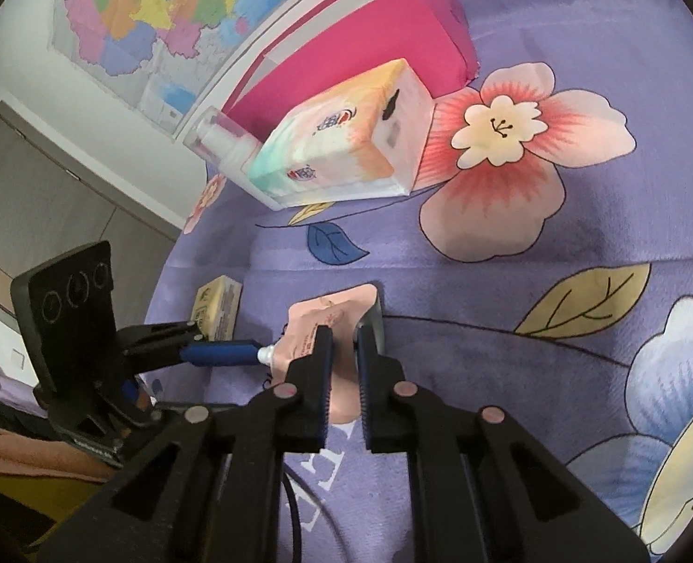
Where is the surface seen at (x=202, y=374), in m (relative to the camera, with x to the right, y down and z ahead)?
(-0.137, 0.091, 0.241)

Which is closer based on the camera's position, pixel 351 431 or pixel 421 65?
pixel 351 431

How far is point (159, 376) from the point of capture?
1.033 feet

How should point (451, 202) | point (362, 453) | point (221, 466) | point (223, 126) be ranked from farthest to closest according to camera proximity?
point (223, 126) > point (451, 202) > point (362, 453) > point (221, 466)

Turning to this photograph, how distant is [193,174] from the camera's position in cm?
87.2

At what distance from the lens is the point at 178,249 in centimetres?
50.1

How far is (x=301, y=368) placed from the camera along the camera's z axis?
0.095 metres

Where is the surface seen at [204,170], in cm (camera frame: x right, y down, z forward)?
(-47.8, -36.5, 82.7)

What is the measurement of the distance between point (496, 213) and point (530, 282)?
0.039 metres

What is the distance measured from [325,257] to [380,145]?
79 millimetres

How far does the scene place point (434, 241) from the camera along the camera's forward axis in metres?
0.136

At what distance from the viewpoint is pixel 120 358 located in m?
0.151

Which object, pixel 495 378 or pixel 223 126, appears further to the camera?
pixel 223 126

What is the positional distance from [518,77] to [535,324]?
6.74 inches

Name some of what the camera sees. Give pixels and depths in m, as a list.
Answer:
- spout (265,353): 0.168 m
- pouch (336,315): 0.137 m

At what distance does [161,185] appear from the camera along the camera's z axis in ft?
3.425

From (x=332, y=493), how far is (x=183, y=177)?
1.125 meters

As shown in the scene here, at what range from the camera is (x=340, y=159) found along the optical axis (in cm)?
14.6
